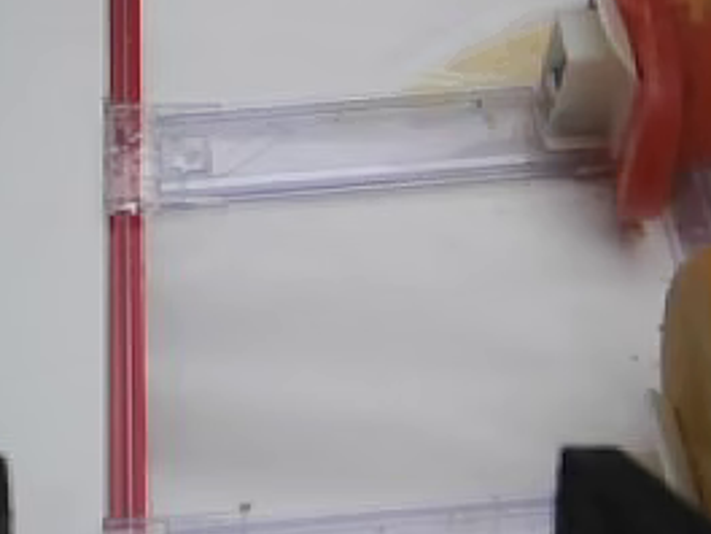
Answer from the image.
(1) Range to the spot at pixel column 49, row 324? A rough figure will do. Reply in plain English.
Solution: Judging by eye, the spot at pixel column 49, row 324 is 37 cm from the camera.
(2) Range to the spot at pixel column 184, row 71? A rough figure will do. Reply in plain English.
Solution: Judging by eye, the spot at pixel column 184, row 71 is 42 cm from the camera.
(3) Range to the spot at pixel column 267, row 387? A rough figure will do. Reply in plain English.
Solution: Judging by eye, the spot at pixel column 267, row 387 is 36 cm from the camera.
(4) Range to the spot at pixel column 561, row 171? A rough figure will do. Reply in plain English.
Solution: Judging by eye, the spot at pixel column 561, row 171 is 40 cm from the camera.
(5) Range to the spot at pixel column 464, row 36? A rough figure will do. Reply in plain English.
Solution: Judging by eye, the spot at pixel column 464, row 36 is 43 cm from the camera.
